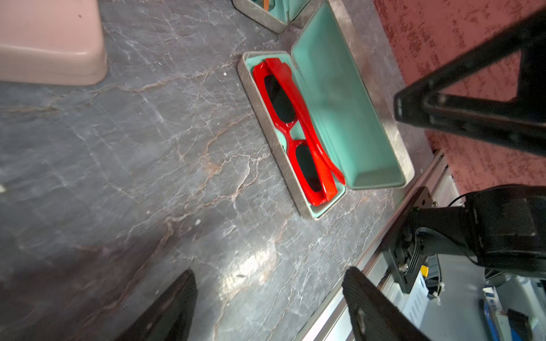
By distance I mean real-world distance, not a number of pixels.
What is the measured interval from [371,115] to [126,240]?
0.20 meters

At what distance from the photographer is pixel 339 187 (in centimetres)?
21.6

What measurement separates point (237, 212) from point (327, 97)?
0.459ft

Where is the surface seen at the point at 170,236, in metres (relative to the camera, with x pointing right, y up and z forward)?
(-0.067, -0.042, 0.128)

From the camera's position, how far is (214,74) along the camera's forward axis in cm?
17.4

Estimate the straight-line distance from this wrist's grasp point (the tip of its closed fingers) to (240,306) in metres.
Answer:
0.07

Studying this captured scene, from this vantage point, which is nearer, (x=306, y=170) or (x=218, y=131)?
(x=218, y=131)

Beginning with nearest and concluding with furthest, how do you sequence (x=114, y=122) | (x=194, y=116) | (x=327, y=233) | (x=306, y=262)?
(x=114, y=122) < (x=194, y=116) < (x=306, y=262) < (x=327, y=233)

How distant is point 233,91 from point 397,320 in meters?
0.18

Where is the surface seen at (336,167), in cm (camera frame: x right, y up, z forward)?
(7.1, 0.2, 20.8)

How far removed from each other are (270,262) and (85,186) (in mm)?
136

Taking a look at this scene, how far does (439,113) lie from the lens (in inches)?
3.83

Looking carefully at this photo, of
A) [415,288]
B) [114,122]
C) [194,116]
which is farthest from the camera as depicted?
[415,288]

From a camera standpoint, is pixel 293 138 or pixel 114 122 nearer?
pixel 114 122

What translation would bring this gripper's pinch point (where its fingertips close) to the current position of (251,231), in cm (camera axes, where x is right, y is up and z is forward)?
(-1.6, 0.2, 6.5)

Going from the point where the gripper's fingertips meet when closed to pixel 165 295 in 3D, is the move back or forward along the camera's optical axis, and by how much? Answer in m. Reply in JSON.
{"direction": "back", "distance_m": 0.019}

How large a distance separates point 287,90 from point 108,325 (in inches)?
8.12

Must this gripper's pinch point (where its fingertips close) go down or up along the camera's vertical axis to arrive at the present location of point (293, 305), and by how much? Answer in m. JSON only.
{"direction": "down", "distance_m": 0.062}

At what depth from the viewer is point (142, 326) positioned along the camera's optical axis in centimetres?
6.3

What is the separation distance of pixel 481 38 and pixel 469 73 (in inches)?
20.54

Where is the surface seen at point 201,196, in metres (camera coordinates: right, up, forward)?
(-0.052, -0.019, 0.145)

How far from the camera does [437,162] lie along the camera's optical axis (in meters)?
0.47

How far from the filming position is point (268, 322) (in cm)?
15.2

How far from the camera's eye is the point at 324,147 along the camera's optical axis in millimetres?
211

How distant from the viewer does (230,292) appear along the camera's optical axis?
141mm

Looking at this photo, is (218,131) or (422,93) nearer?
(422,93)

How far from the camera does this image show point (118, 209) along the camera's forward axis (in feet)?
0.38
